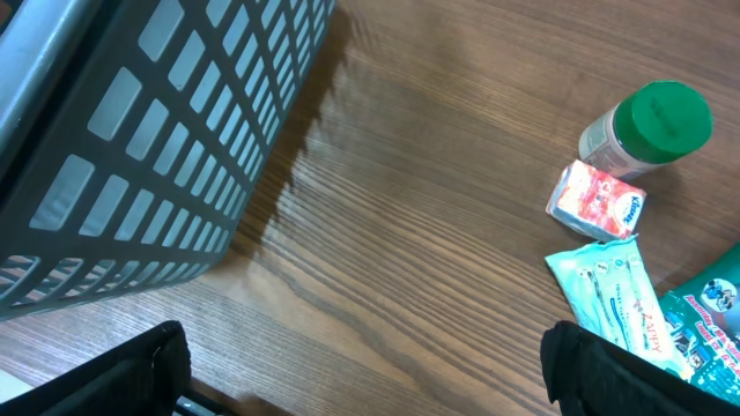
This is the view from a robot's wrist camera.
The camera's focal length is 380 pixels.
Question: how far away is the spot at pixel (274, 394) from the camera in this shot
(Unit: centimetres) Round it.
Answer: 33

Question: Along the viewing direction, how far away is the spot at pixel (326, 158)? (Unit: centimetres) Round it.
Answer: 38

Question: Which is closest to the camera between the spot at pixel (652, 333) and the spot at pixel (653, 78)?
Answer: spot at pixel (652, 333)

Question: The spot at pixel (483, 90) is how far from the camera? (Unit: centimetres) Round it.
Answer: 40

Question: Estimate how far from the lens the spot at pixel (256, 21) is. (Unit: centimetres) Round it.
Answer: 22

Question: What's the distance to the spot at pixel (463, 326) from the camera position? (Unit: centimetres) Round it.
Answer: 35

